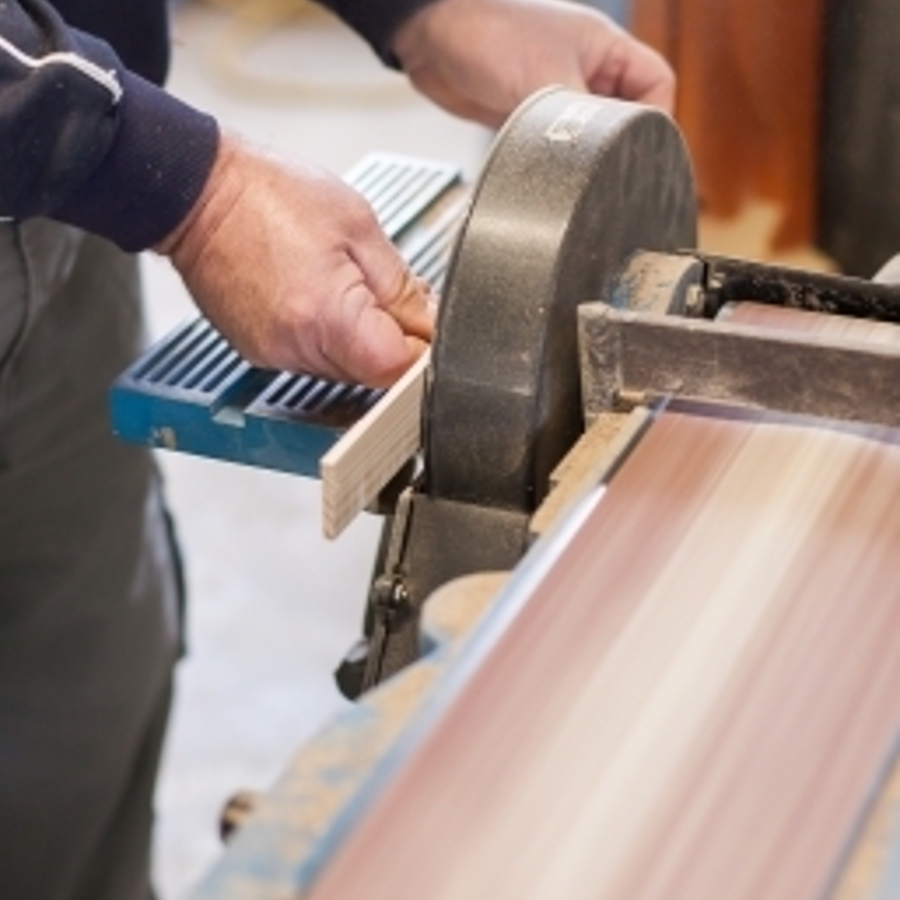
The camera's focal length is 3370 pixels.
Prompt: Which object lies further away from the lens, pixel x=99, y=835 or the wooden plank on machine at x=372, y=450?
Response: Checking pixel x=99, y=835 against the wooden plank on machine at x=372, y=450, the farther from the camera turns out to be pixel x=99, y=835.

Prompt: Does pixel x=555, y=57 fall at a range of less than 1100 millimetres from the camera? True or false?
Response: False.

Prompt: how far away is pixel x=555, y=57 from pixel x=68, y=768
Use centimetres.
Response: Measured in 3D, the distance from pixel x=68, y=768 to pixel x=555, y=57 is 59.6 centimetres.

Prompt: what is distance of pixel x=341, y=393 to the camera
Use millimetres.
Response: The camera sees pixel x=341, y=393 at a depth of 1821 millimetres.

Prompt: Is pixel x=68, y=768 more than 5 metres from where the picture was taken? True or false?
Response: False.

